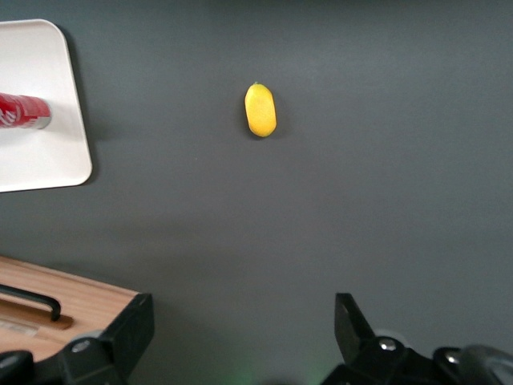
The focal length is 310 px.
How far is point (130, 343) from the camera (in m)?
0.12
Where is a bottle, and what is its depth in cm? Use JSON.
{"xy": [22, 110], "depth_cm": 44.0}
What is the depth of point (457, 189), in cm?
56.4
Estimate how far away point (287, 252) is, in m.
0.57
